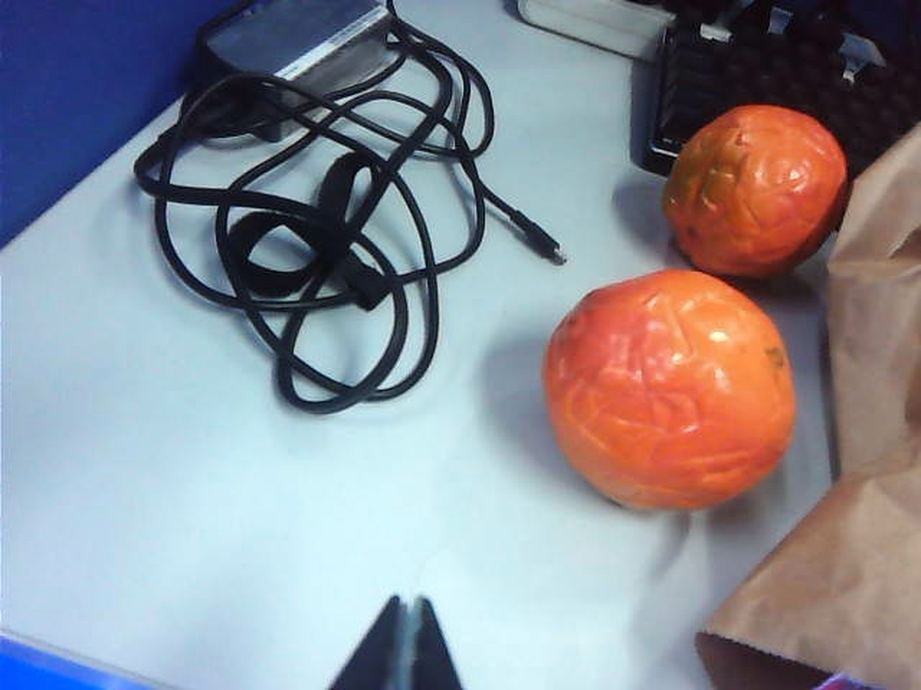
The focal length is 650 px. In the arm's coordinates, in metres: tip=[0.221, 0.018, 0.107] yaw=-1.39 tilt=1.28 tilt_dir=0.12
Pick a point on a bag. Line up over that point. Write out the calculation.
Bag: pixel (864, 546)
Going straight down, the gripper lands: below the image
Error right in the image ≈ 0.116 m
Error up in the image ≈ 0.041 m
Image right, in the arm's axes = (cos(yaw), sin(yaw)) = (cos(-1.39), sin(-1.39)) = (0.180, -0.984)
Image up, in the arm's axes = (-sin(yaw), cos(yaw)) = (0.984, 0.180)
Move = error right × image right + error up × image up = 0.116 × (0.180, -0.984) + 0.041 × (0.984, 0.180) = (0.061, -0.107) m
New position = tip + move = (0.221, 0.018) + (0.061, -0.107) = (0.282, -0.089) m
Length of the move = √(0.061² + (-0.107)²) = 0.123 m
Lined up already (within 0.02 m)? 0.123 ≥ 0.02, so no
